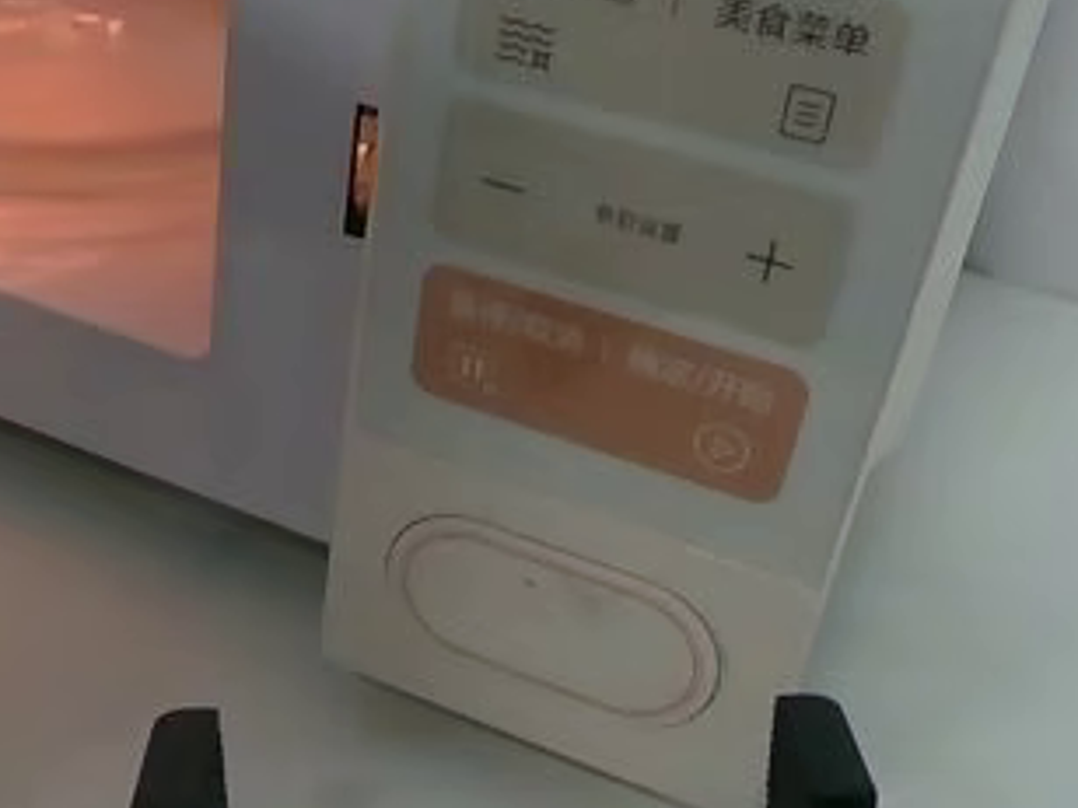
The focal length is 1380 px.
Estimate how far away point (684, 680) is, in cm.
22.2
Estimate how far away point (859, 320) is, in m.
0.18
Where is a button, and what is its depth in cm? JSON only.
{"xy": [558, 620], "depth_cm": 22.7}
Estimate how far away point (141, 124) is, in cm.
37.5
